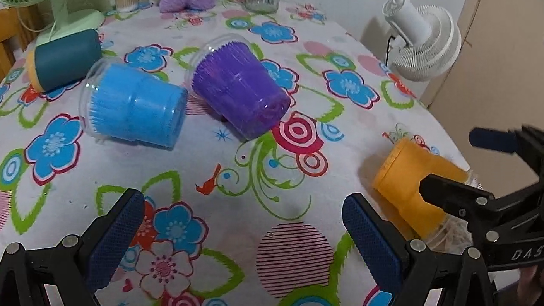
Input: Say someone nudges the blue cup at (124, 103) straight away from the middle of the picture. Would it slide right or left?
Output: Left.
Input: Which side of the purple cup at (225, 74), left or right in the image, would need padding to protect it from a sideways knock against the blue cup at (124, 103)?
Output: Left.
